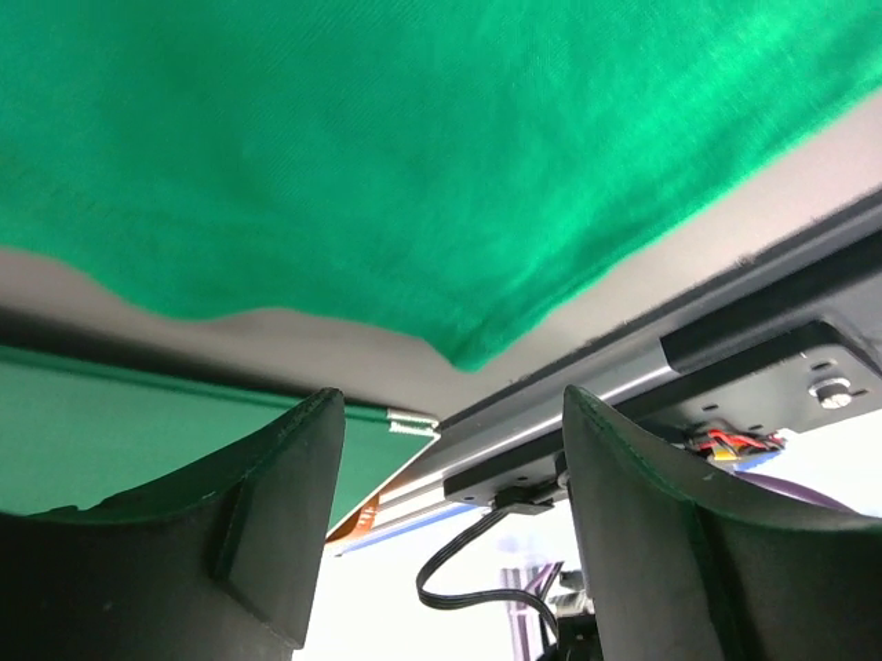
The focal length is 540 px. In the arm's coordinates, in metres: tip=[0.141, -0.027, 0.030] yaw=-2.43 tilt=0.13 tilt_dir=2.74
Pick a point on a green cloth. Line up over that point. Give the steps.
Green cloth: at (423, 168)
Going straight down, the gripper lands at: (447, 335)
Error right in the image ≈ -0.004 m
Error up in the image ≈ 0.064 m
Image right, in the arm's axes = (cos(yaw), sin(yaw)) = (cos(-2.43), sin(-2.43)) = (-0.757, -0.653)
Image up, in the arm's axes = (-sin(yaw), cos(yaw)) = (0.653, -0.757)
Move = error right * image right + error up * image up = -0.004 * (-0.757, -0.653) + 0.064 * (0.653, -0.757) = (0.045, -0.046) m
New position = tip + move = (0.141, -0.027) + (0.045, -0.046) = (0.186, -0.073) m
Distance to move = sqrt(0.045^2 + (-0.046)^2) = 0.064 m
Lined up to begin with (within 0.02 m)? 0.064 >= 0.02, so no
